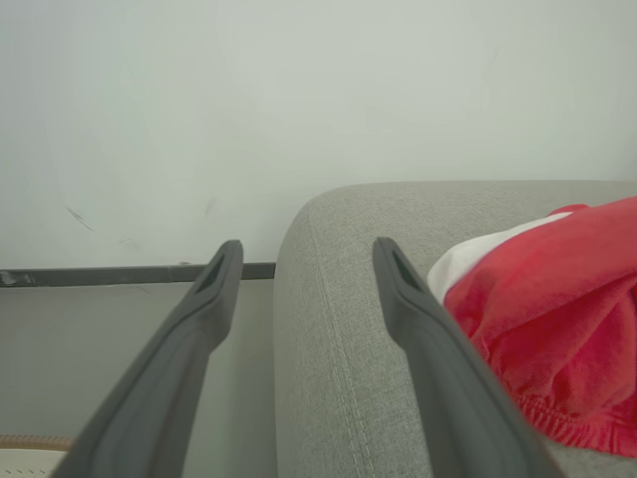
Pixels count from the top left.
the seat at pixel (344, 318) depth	9.6 in
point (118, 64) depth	20.9 in
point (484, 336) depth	6.2 in
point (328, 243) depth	12.6 in
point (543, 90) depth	25.3 in
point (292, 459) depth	8.8 in
